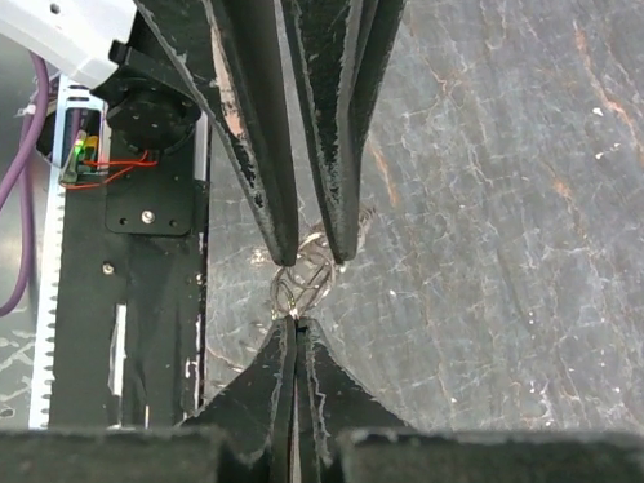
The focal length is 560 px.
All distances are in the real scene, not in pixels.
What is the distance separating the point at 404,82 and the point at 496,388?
0.29 meters

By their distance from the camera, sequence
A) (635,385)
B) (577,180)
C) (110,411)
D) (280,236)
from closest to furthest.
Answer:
(280,236)
(110,411)
(635,385)
(577,180)

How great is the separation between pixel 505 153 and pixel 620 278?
0.525ft

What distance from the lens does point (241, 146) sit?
0.12 m

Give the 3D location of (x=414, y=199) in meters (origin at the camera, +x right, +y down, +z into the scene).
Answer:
(0.084, -0.038, 0.513)

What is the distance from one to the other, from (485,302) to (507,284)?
0.03 metres

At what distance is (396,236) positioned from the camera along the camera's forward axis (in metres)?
0.50

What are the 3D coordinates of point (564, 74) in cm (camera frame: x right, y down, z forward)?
(24.3, -16.7, 57.3)

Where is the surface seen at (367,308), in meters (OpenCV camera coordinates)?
(0.039, 0.058, 0.482)

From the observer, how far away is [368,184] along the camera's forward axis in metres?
0.51

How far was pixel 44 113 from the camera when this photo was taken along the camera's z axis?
45.6 cm

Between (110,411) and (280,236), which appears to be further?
(110,411)

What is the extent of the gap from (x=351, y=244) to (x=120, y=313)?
13.79 inches

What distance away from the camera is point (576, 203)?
21.35 inches

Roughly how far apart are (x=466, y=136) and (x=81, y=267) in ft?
1.19

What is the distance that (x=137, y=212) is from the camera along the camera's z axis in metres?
0.46

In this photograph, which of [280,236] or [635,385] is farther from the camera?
[635,385]

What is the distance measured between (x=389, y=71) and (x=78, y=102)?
0.28 metres

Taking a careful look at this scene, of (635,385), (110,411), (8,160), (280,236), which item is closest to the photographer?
(280,236)

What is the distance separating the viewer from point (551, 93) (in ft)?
1.85

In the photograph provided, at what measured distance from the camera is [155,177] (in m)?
0.46

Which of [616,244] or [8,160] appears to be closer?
[8,160]

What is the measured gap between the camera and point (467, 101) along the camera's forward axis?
0.55m
